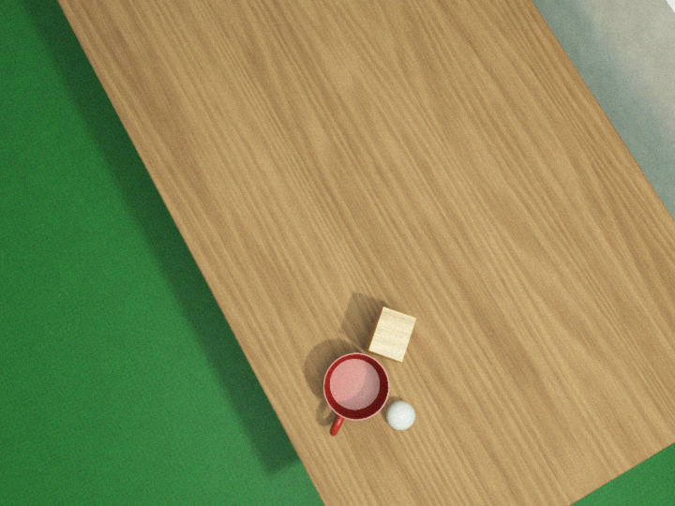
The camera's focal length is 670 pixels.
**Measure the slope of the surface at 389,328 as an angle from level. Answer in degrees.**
About 0°

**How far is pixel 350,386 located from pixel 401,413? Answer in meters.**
About 0.085 m

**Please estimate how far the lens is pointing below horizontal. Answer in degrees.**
About 81°

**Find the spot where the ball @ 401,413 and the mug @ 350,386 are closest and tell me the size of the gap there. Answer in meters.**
About 0.016 m

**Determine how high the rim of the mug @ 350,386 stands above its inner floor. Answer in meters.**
About 0.079 m

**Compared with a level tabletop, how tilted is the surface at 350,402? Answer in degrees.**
About 1°

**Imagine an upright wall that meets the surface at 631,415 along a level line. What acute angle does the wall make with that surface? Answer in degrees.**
About 90°

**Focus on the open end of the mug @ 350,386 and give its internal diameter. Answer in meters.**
About 0.083 m

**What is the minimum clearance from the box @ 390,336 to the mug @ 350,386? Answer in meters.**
About 0.005 m

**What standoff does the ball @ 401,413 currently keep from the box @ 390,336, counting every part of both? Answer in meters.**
About 0.053 m

